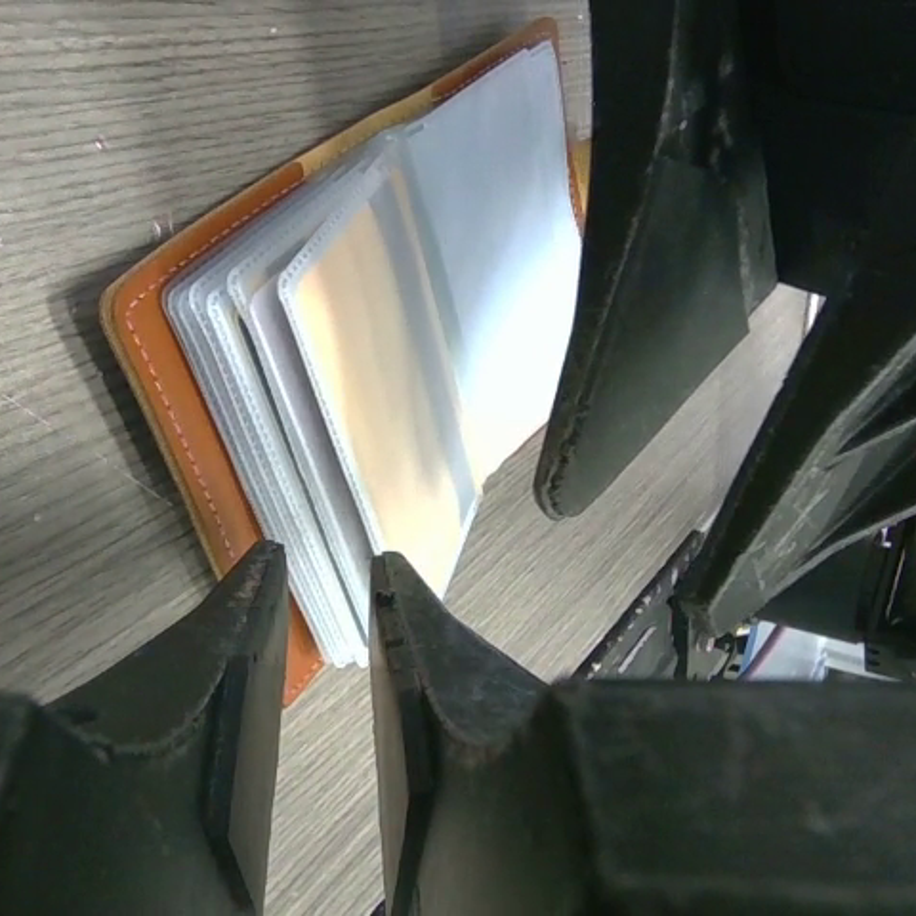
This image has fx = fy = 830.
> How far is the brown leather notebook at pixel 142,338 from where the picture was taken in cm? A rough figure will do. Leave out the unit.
13
